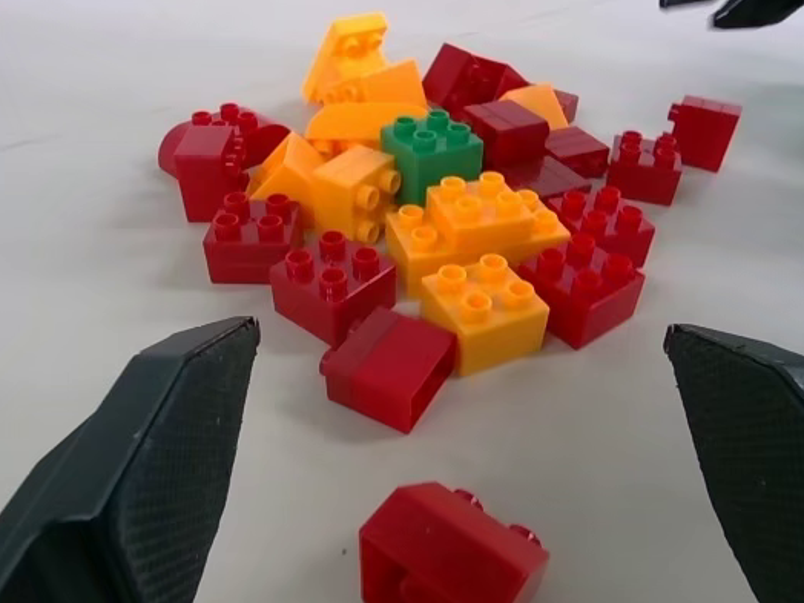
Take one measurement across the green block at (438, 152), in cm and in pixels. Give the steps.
Actual size ≈ 3.4 cm
Edge pixels: (398, 165), (480, 140)
Apparent size = √((480 − 398)² + (165 − 140)²) = 86 px
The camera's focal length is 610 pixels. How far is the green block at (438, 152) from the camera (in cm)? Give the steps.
Distance from the camera = focal length × actual size ÷ apparent size = 610 × 3.4 ÷ 86 = 24.1 cm
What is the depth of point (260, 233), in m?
0.21
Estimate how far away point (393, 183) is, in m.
0.24
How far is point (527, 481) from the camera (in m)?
0.16
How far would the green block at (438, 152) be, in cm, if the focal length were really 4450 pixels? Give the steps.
Distance from the camera = focal length × actual size ÷ apparent size = 4450 × 3.4 ÷ 86 = 175.9 cm
